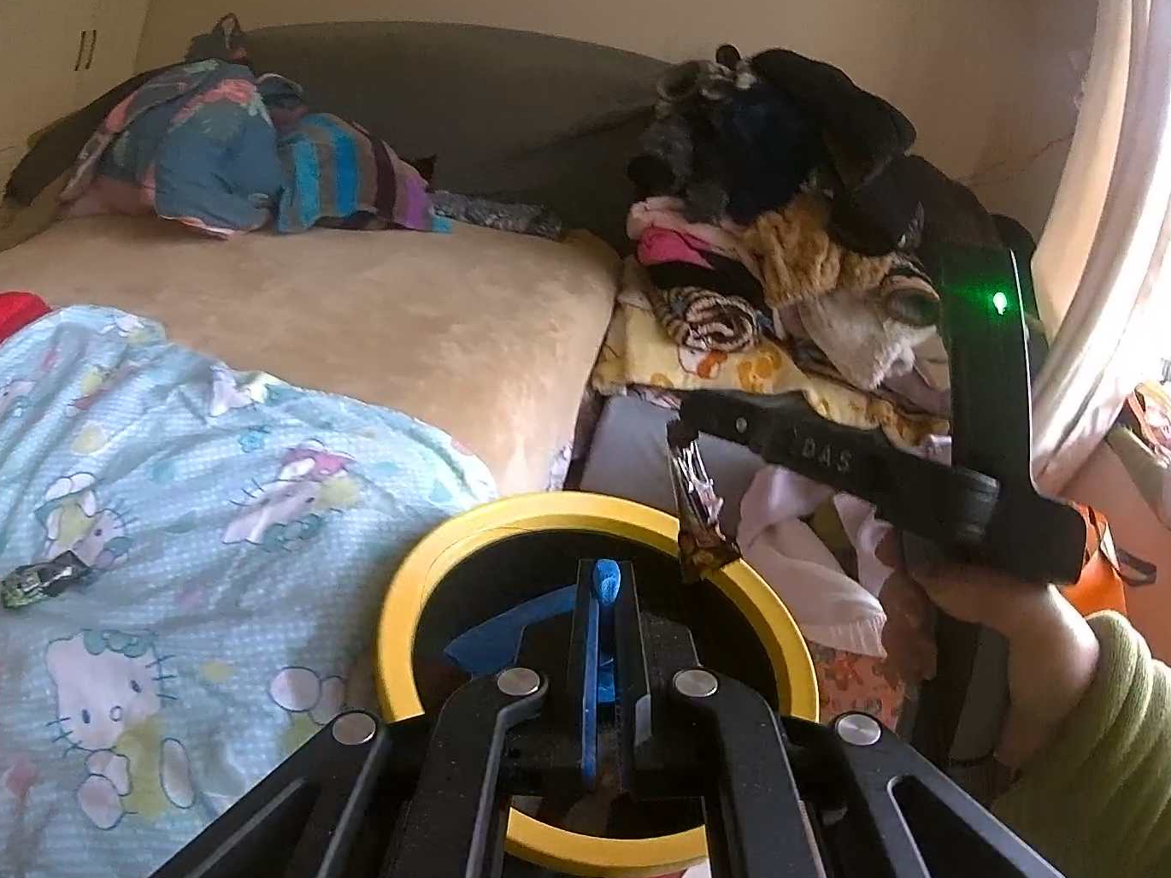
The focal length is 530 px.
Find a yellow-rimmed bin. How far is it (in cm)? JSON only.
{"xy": [405, 622], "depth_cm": 26.6}
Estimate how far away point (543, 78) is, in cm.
129.4
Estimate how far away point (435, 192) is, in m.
1.403
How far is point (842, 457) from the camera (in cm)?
16.1
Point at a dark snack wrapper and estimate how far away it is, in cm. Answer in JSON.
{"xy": [700, 515], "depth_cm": 25.0}
